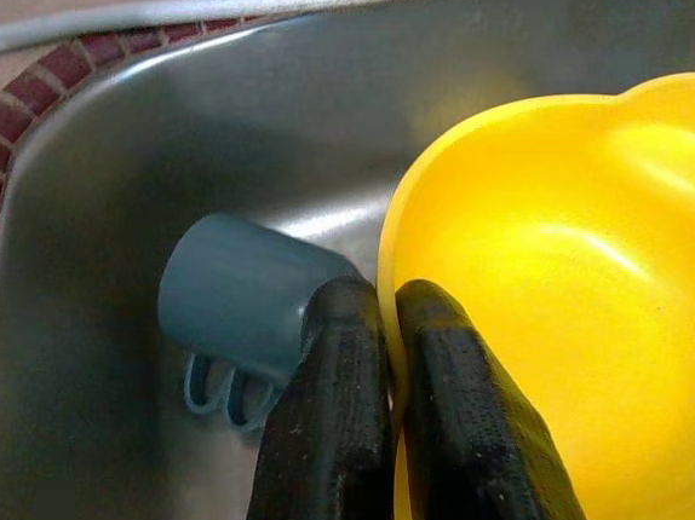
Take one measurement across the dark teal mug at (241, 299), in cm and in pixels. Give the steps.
True size ≈ 10.0 cm
Opposite edges: (183, 388), (286, 234)
Apparent size = √((286 - 183)² + (388 - 234)²) = 185 px
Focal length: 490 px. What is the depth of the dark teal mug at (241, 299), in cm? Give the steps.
Depth = focal length × true size / apparent size = 490 × 10.0 / 185 = 26.5 cm
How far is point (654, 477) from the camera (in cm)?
13.5
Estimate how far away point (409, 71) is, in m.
0.271
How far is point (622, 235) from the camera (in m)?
0.152
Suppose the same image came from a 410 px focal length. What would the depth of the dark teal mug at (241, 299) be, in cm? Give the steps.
Depth = focal length × true size / apparent size = 410 × 10.0 / 185 = 22.2 cm
